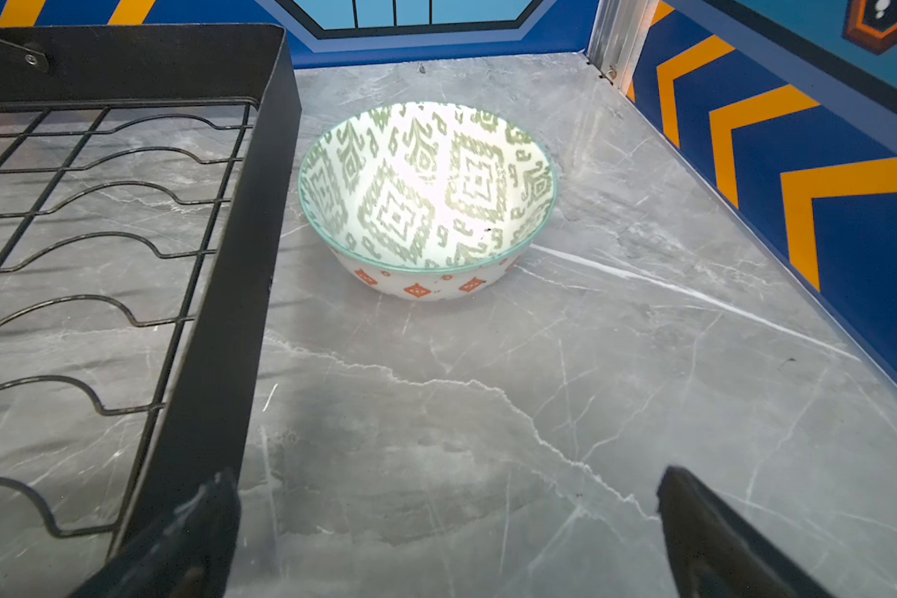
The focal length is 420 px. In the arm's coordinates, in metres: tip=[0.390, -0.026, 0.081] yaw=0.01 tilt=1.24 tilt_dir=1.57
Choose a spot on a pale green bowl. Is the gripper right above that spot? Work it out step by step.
Pale green bowl: pixel (427, 182)
Spot straight below the gripper: (437, 561)
Error right in the image ≈ -0.007 m
Error up in the image ≈ 0.171 m
Image right, in the arm's axes = (cos(yaw), sin(yaw)) = (cos(0.01), sin(0.01)) = (1.000, 0.010)
Image up, in the arm's axes = (-sin(yaw), cos(yaw)) = (-0.010, 1.000)
Move = error right × image right + error up × image up = -0.007 × (1.000, 0.010) + 0.171 × (-0.010, 1.000) = (-0.009, 0.171) m
Target = tip + move = (0.390, -0.026) + (-0.009, 0.171) = (0.381, 0.145) m
Distance to move = √((-0.009)² + 0.171²) = 0.171 m
Lined up (within 0.02 m)? 0.171 ≥ 0.02, so no
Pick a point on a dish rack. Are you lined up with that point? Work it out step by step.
Dish rack: pixel (100, 104)
Spot straight below the gripper: (437, 561)
Error right in the image ≈ -0.230 m
Error up in the image ≈ 0.238 m
Image right, in the arm's axes = (cos(yaw), sin(yaw)) = (cos(0.01), sin(0.01)) = (1.000, 0.010)
Image up, in the arm's axes = (-sin(yaw), cos(yaw)) = (-0.010, 1.000)
Move = error right × image right + error up × image up = -0.230 × (1.000, 0.010) + 0.238 × (-0.010, 1.000) = (-0.232, 0.236) m
Target = tip + move = (0.390, -0.026) + (-0.232, 0.236) = (0.158, 0.210) m
Distance to move = √((-0.232)² + 0.236²) = 0.331 m
Lined up (within 0.02 m)? 0.331 ≥ 0.02, so no
